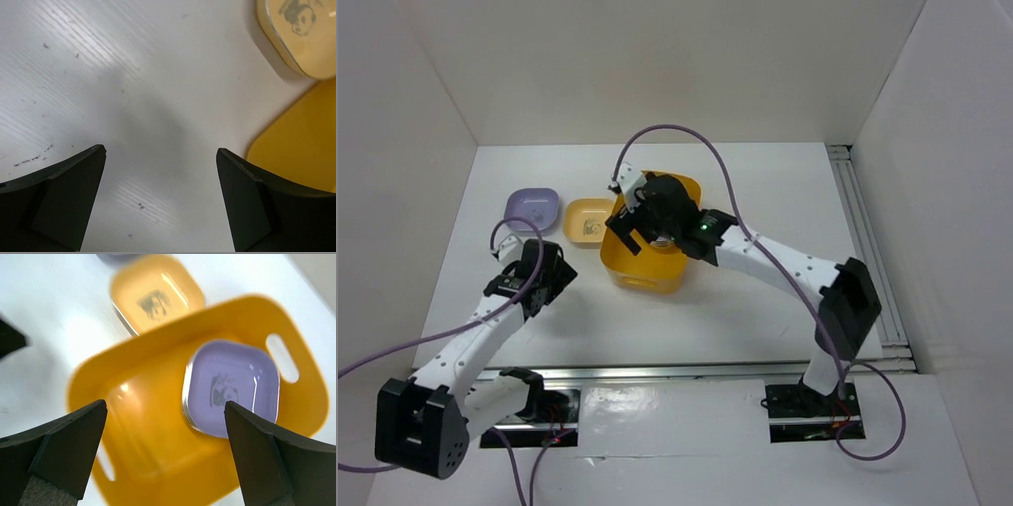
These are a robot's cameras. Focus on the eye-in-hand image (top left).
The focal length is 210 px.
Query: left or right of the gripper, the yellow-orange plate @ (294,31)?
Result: right
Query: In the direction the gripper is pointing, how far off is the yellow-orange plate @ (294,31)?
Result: around 6.2 inches
